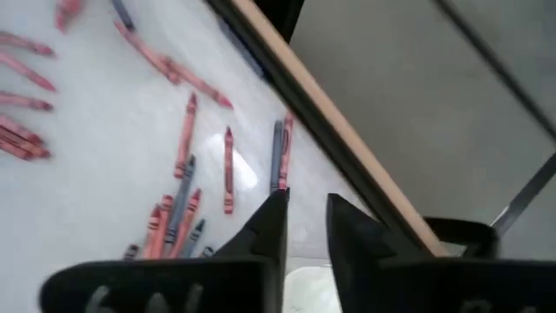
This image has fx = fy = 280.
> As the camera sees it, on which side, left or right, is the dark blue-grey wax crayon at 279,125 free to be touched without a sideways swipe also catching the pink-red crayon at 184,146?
right
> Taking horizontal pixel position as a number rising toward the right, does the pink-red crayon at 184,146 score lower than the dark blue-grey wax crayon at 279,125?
yes
